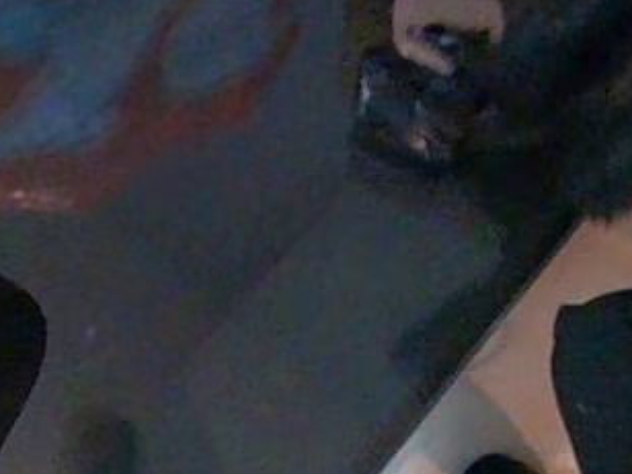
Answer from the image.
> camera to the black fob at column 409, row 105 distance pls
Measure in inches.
6.3in
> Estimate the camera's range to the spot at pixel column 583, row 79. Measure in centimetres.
14.1cm
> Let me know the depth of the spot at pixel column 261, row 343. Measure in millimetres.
156mm
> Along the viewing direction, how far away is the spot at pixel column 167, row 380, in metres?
0.163m
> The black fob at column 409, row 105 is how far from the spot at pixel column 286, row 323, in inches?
1.9in
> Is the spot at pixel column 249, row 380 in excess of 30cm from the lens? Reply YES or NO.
NO
